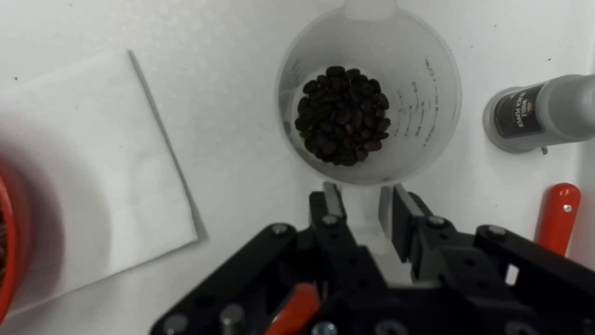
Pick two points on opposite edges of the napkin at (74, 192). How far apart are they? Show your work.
Actual span: about 14.7 cm
Edge pixels: (32, 80), (106, 277)
Apparent span = sqrt((106 - 32)^2 + (277 - 80)^2) = 210 px
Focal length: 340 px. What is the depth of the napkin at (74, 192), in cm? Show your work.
Distance from the camera = focal length * actual span / apparent span = 340 * 14.7 / 210 = 23.8 cm
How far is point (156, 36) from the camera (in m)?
0.240
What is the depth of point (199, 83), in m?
0.240
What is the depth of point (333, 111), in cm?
21.2
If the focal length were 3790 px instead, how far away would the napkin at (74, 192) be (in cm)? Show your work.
Distance from the camera = focal length * actual span / apparent span = 3790 * 14.7 / 210 = 265.3 cm
